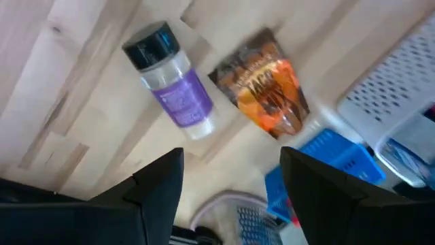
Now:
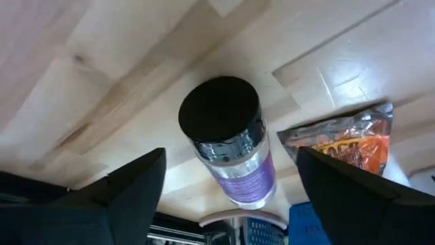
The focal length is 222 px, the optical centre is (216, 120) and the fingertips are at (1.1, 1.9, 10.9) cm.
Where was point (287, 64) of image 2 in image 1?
[187, 8]
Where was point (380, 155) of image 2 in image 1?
[289, 77]
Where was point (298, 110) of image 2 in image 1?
[211, 49]
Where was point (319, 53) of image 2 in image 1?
out of view
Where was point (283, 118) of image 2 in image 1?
[205, 60]
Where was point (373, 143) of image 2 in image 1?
[281, 69]
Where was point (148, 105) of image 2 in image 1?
[108, 63]
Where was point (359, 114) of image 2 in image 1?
[254, 42]
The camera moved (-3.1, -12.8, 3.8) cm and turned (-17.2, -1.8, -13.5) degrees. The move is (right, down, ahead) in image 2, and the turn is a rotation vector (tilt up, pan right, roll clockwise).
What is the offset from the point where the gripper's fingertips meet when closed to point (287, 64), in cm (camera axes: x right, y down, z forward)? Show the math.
In image 1: (187, 8)
Lens distortion: small
Corrected for the turn = (187, 8) rotated by (17.2, 1.8, 13.5) degrees = (230, -97)
Shift in y = -97 - 64 = -161 px
Pixels from centre = -97 - 120 = -217 px
Depth = (focal length × move down - pixels from centre × move ahead) / shift = (222 × (-12.8) - (-217) × 3.8) / (-161) = (-2841.6 - (-824.6)) / (-161) = -2017 / (-161) = 12.5 cm
Right of the camera = (x - centre x) × depth / focal length = (287 - 216) × 12.5 / 222 = 4.0 cm
Down from the camera = (y - centre y) × depth / focal length = (64 - 120) × 12.5 / 222 = -3.2 cm
Offset = (right, down, depth) - fingertips = (4.0, -3.2, 12.5) - (1.1, 1.9, 10.9) = (2.9, -5.1, 1.6) cm
Between the fingers? no
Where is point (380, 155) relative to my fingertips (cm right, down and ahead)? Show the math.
In image 1: (289, 77)
Lens distortion: small
Corrected for the turn = (289, 77) rotated by (17.2, 1.8, 13.5) degrees = (322, 23)
Shift in y = 23 - 155 = -132 px
Pixels from centre = 23 - 120 = -97 px
Depth = (focal length × move down - pixels from centre × move ahead) / shift = (222 × (-12.8) - (-97) × 3.8) / (-132) = (-2841.6 - (-368.6)) / (-132) = -2473 / (-132) = 18.7 cm
Right of the camera ≈ 14.0 cm
Down from the camera ≈ 3.0 cm
Offset = (right, down, depth) - fingertips = (14.0, 3.0, 18.7) - (1.1, 1.9, 10.9) = (12.9, 1.1, 7.8) cm
Between the fingers? no
